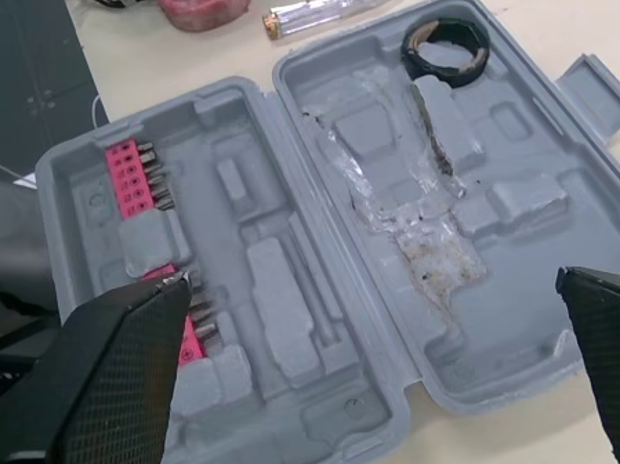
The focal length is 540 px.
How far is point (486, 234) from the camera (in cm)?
23.8
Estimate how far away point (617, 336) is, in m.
0.082
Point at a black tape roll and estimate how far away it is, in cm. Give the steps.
Pixel: (460, 32)
Endpoints: (402, 52), (489, 52)
Size in the image = 489 - 402 = 87 px
Actual size ≈ 4.5 cm
Distance = focal length * actual size / size in the image = 540 * 4.5 / 87 = 27.9 cm
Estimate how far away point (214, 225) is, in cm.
25.6
